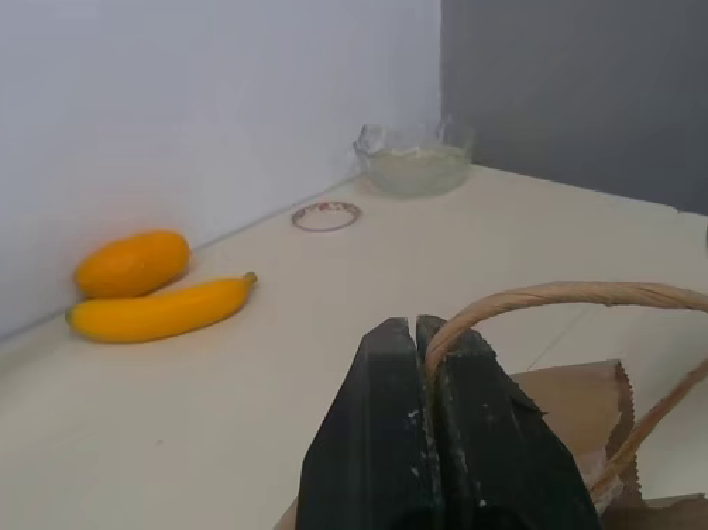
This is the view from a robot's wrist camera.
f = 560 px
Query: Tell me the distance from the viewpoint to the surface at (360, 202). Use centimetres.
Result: 73.5 centimeters
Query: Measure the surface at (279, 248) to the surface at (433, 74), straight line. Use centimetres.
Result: 41.0 centimeters
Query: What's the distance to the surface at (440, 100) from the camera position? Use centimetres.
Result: 89.0 centimeters
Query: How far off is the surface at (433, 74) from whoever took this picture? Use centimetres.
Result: 86.0 centimeters
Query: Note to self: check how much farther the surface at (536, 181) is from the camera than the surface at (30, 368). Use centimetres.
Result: 26.3 centimeters
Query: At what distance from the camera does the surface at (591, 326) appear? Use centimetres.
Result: 45.2 centimeters
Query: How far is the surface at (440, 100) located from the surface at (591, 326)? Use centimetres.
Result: 54.2 centimeters
